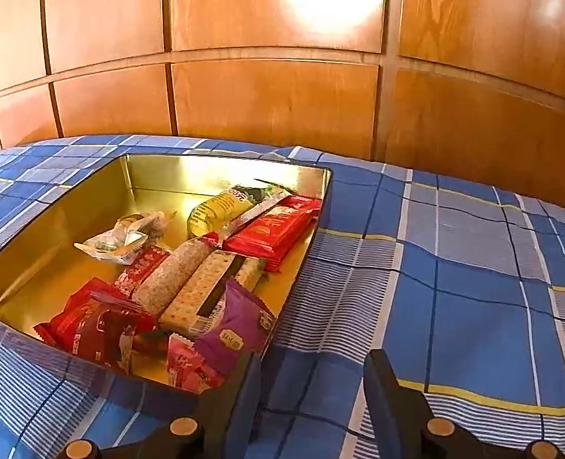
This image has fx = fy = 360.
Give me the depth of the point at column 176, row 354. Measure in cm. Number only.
19.7

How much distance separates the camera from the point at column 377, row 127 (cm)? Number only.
53.3

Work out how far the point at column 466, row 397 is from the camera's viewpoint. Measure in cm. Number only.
20.0

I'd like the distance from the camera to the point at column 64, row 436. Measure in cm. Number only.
17.4

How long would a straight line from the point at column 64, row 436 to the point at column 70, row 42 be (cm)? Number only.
78.7

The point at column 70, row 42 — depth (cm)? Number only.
61.8

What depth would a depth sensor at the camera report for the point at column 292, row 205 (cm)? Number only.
37.4

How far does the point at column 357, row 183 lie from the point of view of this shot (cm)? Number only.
44.7

